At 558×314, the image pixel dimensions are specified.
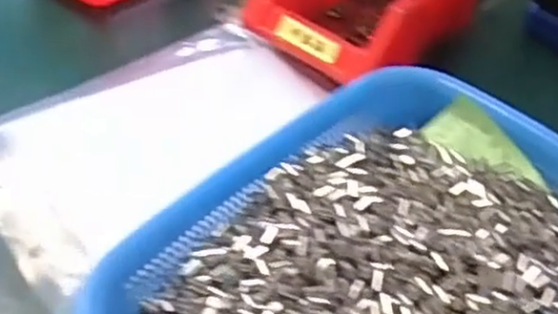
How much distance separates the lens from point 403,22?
518mm

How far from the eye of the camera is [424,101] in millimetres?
469

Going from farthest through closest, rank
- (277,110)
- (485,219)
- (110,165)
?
(277,110) → (110,165) → (485,219)

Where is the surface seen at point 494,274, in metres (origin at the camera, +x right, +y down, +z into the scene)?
(0.114, 0.062, 0.376)

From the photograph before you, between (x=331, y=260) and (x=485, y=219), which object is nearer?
(x=331, y=260)

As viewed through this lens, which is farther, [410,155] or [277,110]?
[277,110]

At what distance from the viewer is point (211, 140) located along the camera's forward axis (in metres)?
0.520

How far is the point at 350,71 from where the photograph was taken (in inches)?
20.94

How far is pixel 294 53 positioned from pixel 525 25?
0.221 meters

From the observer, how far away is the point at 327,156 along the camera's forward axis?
17.29 inches

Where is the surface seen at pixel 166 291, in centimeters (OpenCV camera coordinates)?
(-5.7, 6.9, 37.8)

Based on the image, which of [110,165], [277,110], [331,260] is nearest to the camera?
[331,260]

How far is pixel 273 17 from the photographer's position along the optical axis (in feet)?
1.872

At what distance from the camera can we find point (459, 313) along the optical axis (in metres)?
0.358

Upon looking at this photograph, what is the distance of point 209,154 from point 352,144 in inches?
4.57

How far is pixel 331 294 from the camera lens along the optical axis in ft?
1.167

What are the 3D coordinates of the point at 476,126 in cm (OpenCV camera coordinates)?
(12.8, -2.0, 46.1)

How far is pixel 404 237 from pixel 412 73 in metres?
0.124

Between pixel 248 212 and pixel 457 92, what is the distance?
0.527 feet

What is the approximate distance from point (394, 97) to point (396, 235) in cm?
11.6

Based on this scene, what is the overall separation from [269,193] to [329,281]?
0.074 meters

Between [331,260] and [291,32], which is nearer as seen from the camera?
[331,260]

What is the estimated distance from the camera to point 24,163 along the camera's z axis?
454mm
